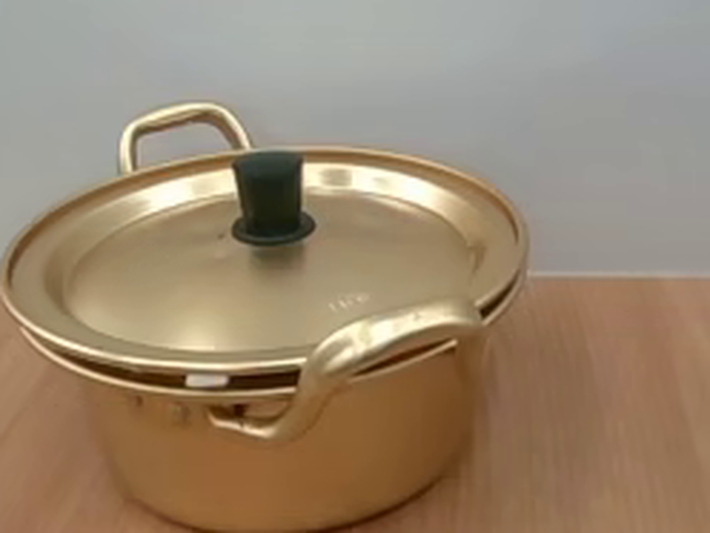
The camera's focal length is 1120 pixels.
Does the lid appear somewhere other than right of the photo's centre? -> Yes.
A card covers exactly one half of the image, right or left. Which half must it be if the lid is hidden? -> Left.
